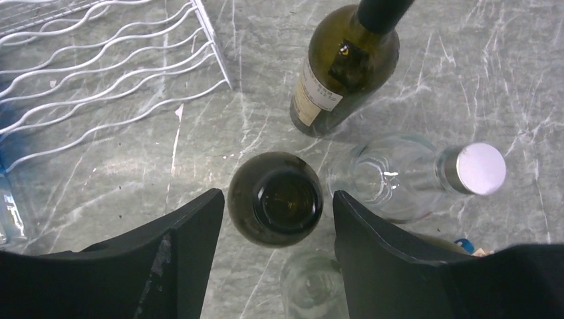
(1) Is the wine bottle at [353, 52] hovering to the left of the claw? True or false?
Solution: false
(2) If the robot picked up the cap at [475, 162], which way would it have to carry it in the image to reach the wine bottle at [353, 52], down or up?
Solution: up
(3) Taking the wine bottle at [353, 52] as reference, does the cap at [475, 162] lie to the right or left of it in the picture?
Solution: right
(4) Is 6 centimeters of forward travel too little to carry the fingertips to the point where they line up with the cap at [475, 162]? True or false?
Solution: false
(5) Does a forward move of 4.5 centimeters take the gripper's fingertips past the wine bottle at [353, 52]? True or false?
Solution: false
